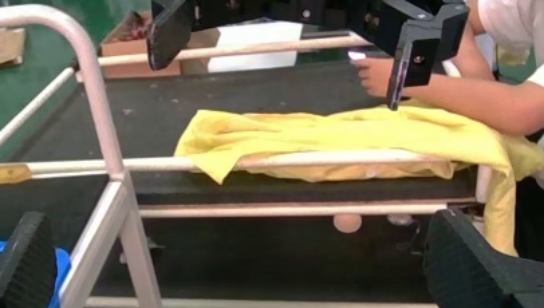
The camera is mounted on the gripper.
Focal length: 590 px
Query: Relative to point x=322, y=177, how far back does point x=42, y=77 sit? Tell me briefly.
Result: 365 cm farther.
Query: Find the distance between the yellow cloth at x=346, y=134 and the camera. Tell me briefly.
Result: 117 cm.
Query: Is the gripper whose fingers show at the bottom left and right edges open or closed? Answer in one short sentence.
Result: The gripper is open.
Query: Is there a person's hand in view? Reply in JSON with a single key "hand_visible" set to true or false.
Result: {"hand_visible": true}
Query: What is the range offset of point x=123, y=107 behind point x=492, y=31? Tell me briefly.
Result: Close to 37 cm.
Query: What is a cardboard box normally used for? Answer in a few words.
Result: Storing or carrying things
